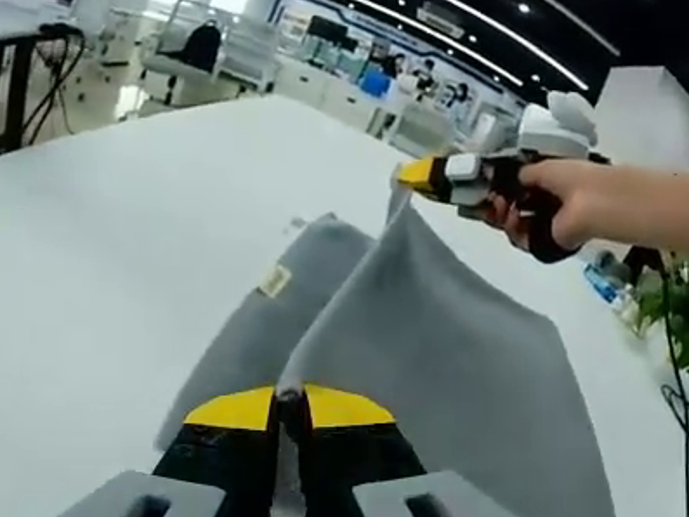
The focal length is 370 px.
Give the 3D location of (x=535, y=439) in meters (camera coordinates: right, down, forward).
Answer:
(0.164, 0.155, 0.254)

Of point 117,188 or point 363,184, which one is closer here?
point 117,188

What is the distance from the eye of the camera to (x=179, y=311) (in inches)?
8.59

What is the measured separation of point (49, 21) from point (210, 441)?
429mm

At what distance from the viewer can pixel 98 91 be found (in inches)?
92.49

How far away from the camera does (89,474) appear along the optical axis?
4.35 inches

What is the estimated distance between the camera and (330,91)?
8.542 ft

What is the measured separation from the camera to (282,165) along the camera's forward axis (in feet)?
1.72

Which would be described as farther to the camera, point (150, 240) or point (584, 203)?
point (150, 240)

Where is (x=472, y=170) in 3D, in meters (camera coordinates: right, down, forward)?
(0.108, -0.070, 0.287)

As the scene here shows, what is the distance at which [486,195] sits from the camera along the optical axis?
0.29 metres

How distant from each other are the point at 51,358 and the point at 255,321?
0.452 feet

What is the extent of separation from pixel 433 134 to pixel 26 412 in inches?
115.64

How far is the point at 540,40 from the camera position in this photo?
13.269ft

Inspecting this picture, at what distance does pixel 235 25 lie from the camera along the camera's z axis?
7.733 ft

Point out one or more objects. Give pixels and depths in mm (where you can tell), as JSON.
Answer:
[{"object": "small label", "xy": [275, 283], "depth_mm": 290}, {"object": "white bench", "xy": [56, 268], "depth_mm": 185}, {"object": "grey towel", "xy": [455, 354]}]

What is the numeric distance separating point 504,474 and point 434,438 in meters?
0.07

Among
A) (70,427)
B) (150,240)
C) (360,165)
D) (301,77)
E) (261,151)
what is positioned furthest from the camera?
(301,77)
